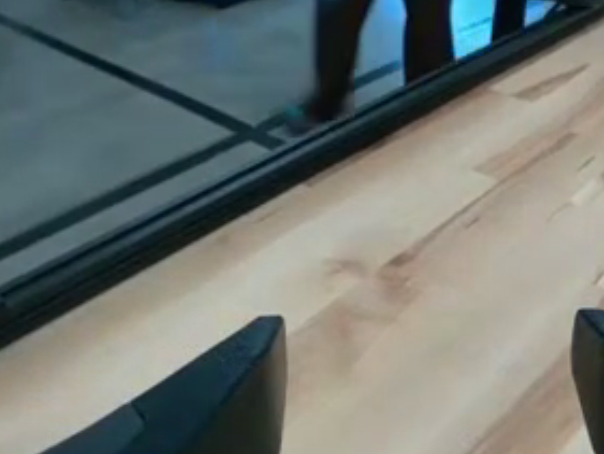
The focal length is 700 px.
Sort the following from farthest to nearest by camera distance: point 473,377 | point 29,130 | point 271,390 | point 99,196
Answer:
1. point 29,130
2. point 99,196
3. point 473,377
4. point 271,390

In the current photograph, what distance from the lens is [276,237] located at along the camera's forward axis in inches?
15.86

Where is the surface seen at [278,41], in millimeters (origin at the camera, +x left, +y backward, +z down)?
(95, -2993, -791)

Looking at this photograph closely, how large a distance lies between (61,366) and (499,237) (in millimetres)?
238

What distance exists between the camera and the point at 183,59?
2.88m

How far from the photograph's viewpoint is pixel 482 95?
54.6 centimetres

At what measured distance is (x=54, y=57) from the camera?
2.98 m

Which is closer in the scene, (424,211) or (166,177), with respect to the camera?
(424,211)

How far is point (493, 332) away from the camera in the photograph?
0.33 m

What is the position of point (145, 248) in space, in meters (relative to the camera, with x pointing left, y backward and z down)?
(0.085, -0.390, 0.012)

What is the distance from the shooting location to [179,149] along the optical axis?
225.4 centimetres

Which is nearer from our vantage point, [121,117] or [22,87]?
[121,117]

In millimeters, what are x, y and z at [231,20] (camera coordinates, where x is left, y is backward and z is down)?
(319, -3225, -947)

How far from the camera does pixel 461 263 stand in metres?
0.37

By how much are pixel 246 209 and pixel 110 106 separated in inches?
88.96

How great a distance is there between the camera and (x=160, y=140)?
230.5 cm

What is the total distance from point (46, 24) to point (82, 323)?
129.91 inches

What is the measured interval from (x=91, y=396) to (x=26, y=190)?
1.93 metres

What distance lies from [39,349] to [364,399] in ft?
0.51

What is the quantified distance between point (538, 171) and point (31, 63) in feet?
9.33

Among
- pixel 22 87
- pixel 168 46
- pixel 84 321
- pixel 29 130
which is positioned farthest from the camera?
pixel 168 46

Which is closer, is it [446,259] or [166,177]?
[446,259]

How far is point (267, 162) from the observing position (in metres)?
0.45
